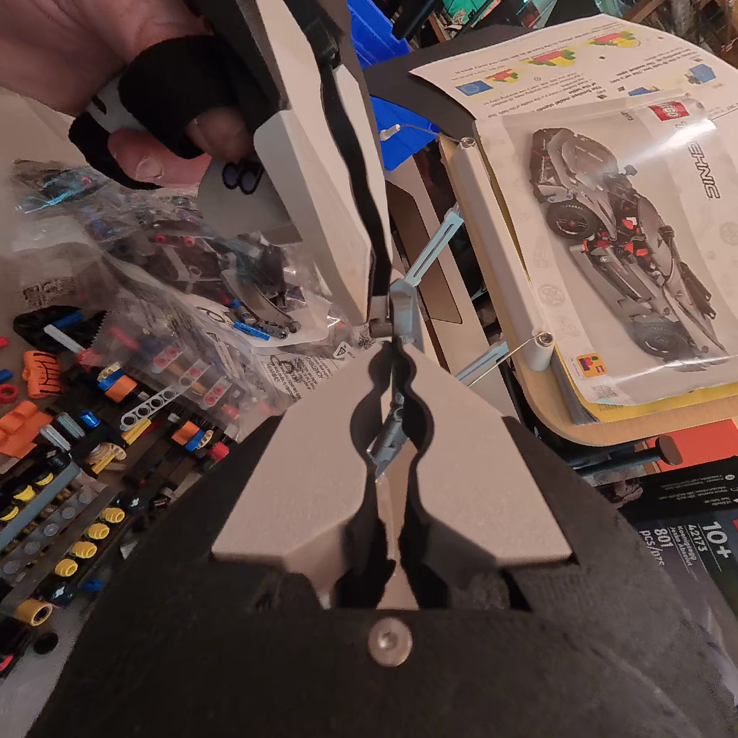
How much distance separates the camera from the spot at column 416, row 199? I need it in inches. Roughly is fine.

27

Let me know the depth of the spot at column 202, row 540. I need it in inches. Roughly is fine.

3

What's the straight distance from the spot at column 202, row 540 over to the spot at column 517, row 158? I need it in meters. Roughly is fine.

0.35

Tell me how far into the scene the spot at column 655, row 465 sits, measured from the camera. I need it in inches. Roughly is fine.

56

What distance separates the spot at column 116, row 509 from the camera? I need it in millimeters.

180

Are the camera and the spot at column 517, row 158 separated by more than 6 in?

yes

